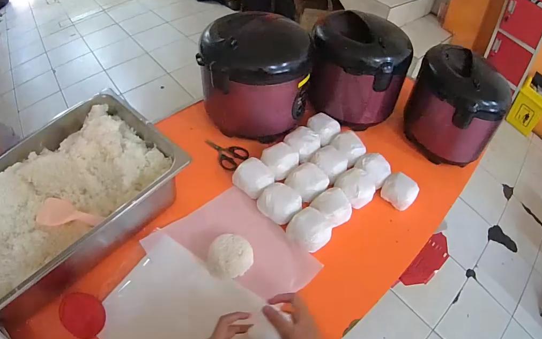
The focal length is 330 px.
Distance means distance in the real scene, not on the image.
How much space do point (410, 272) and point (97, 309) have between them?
108.2 cm

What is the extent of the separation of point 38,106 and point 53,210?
6.444 feet

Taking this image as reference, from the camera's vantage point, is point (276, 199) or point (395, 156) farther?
point (395, 156)

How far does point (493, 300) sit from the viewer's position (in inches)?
55.28

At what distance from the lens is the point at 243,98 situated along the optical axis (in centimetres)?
70.9

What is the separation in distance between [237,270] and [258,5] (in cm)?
149.9

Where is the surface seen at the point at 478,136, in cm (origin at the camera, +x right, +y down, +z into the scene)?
(51.7, -6.8, 69.8)

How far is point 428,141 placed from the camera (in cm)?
76.3

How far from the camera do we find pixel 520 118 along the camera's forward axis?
7.741 ft

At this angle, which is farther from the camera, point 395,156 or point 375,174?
point 395,156

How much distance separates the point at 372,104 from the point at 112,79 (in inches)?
80.49

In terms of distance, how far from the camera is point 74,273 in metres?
0.51

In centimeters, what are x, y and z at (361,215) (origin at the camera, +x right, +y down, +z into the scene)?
(19.7, 10.2, 69.1)

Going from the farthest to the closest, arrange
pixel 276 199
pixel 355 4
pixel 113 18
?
pixel 113 18
pixel 355 4
pixel 276 199

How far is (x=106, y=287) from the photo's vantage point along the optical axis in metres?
0.53

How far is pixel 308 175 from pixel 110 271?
454 millimetres

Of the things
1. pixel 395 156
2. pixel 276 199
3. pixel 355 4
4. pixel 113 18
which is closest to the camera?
pixel 276 199

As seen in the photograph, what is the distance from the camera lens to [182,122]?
87.7 centimetres

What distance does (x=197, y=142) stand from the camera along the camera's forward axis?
0.83 meters

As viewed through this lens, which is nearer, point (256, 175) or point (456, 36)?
point (256, 175)

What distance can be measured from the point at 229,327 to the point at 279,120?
0.47 metres

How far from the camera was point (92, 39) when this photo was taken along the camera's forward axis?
262.3cm

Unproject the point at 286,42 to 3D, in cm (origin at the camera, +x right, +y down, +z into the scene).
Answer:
(3.8, -27.2, 67.4)
